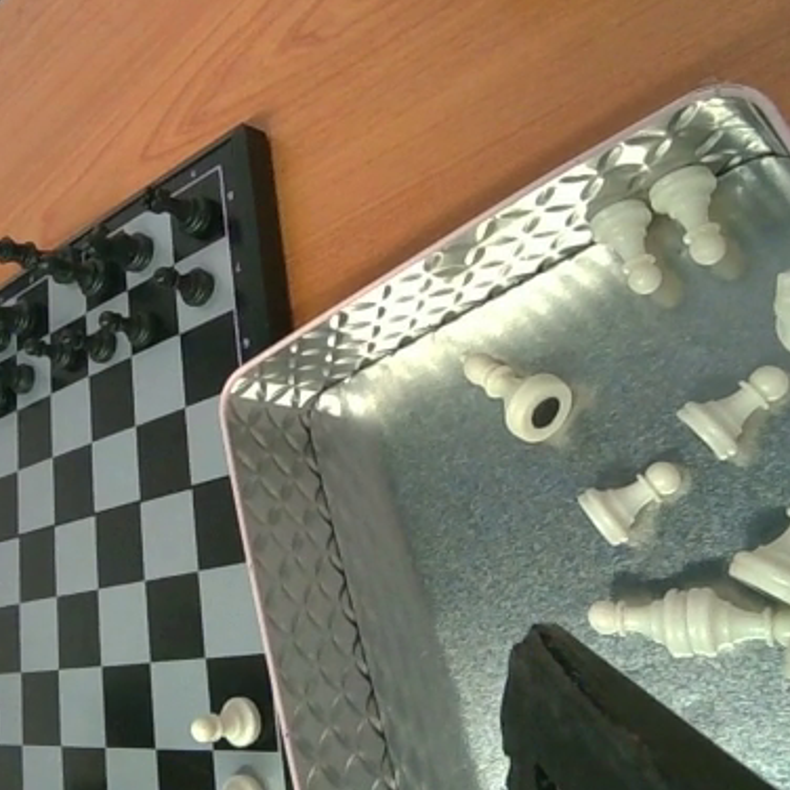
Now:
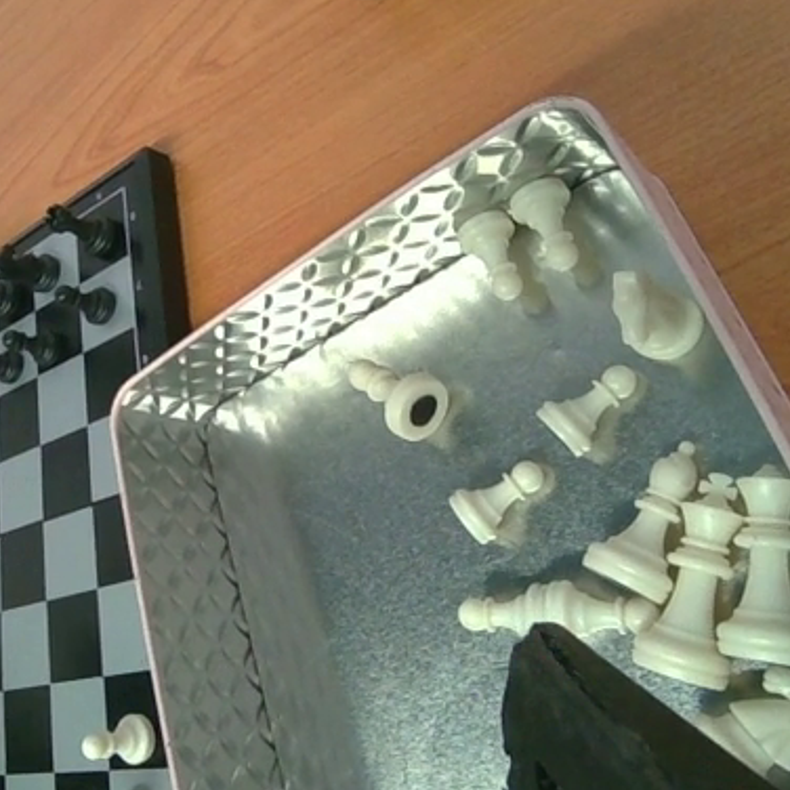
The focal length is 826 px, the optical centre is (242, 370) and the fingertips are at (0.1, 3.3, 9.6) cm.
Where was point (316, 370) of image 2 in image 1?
[426, 359]
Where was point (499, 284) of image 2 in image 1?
[635, 277]
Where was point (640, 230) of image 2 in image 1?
out of view
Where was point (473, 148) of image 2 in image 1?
[621, 138]
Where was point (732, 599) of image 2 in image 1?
out of view
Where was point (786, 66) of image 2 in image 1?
out of view
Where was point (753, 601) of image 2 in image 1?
out of view
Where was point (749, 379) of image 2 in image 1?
out of view
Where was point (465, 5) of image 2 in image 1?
out of view
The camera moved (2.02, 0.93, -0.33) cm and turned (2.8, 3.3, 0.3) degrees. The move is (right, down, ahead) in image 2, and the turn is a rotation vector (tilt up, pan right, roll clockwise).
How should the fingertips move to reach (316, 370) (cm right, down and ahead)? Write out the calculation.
Match in image 1: (426, 359)
Lens distortion: small
With the camera's turn undone = (426, 359) rotated by (-2.8, -3.3, -0.3) degrees = (377, 398)
Disparity in x = 377 − 316 = 61 px
Pixels from centre = 377 − 242 = 135 px
Depth = (focal length × move right − pixels from centre × move ahead) / disparity = (826 × 2.02 − 135 × (-0.33)) / 61 = (1668.52 − (-44.55)) / 61 = 1713.07 / 61 = 28.1 cm
Right of the camera = (x − centre x) × depth / focal length = (316 − 242) × 28.1 / 826 = 2.5 cm
Down from the camera = (y − centre y) × depth / focal length = (370 − 370) × 28.1 / 826 = 0.0 cm
Offset = (right, down, depth) − fingertips = (2.5, 0.0, 28.1) − (0.1, 3.3, 9.6) = (2.4, -3.3, 18.5) cm
Between the fingers? no
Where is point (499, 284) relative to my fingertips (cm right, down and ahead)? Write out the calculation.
Match in image 1: (635, 277)
Lens distortion: small
With the camera's turn undone = (635, 277) rotated by (-2.8, -3.3, -0.3) degrees = (576, 318)
Disparity in x = 576 − 499 = 77 px
Pixels from centre = 576 − 242 = 334 px
Depth = (focal length × move right − pixels from centre × move ahead) / disparity = (826 × 2.02 − 334 × (-0.33)) / 77 = (1668.52 − (-110.22)) / 77 = 1778.74 / 77 = 23.1 cm
Right of the camera = (x − centre x) × depth / focal length = (499 − 242) × 23.1 / 826 = 7.2 cm
Down from the camera = (y − centre y) × depth / focal length = (284 − 370) × 23.1 / 826 = -2.4 cm
Offset = (right, down, depth) − fingertips = (7.2, -2.4, 23.1) − (0.1, 3.3, 9.6) = (7.1, -5.7, 13.5) cm
Between the fingers? no
